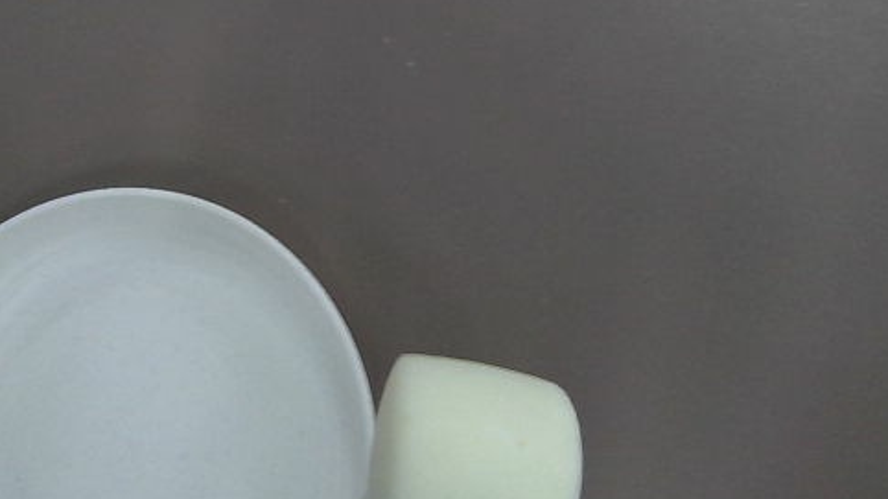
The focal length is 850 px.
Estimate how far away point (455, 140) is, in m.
0.34
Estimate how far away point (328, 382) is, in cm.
31.4
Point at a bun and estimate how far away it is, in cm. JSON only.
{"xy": [478, 464], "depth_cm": 16.5}
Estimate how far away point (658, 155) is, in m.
0.33
